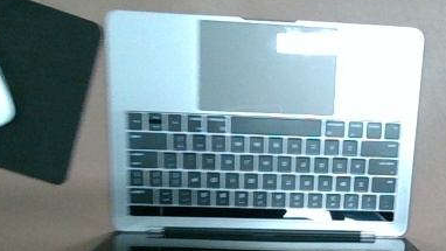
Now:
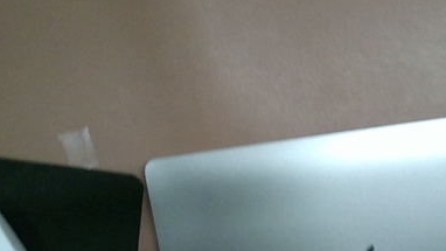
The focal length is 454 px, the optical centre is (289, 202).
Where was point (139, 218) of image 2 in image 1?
[93, 58]
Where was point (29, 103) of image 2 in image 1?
out of view
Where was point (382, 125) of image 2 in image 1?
[296, 22]
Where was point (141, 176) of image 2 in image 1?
[101, 23]
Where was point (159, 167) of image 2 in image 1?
[118, 19]
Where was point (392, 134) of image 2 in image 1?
[302, 30]
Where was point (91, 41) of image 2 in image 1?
out of view
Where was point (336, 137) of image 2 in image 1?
[260, 23]
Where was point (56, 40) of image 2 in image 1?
out of view
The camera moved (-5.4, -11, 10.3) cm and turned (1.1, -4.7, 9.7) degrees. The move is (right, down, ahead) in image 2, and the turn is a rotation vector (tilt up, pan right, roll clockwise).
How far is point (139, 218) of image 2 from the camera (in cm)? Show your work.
In image 1: (93, 58)
Lens distortion: small
Without the rotation = (93, 58) rotated by (-1.1, 4.7, -9.7) degrees = (117, 103)
Parallax in y = 103 - 218 = -115 px
Pixels from centre = 103 - 202 = -99 px
Depth = (focal length × move down - pixels from centre × move ahead) / parallax = (454 × (-11) - (-99) × 10.3) / (-115) = (-4994 - (-1019.7)) / (-115) = -3974.3 / (-115) = 34.6 cm
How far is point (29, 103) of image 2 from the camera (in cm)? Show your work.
In image 1: out of view, so can't triangulate
Depth by eye ≈ 32.8 cm
